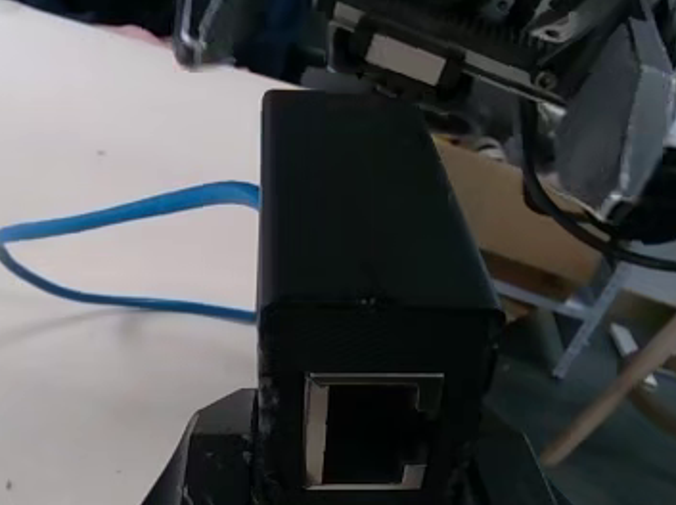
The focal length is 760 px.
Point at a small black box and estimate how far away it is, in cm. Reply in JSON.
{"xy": [382, 318], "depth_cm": 6.6}
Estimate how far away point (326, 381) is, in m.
0.069
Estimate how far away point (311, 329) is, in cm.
6.6
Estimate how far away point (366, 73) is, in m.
0.180
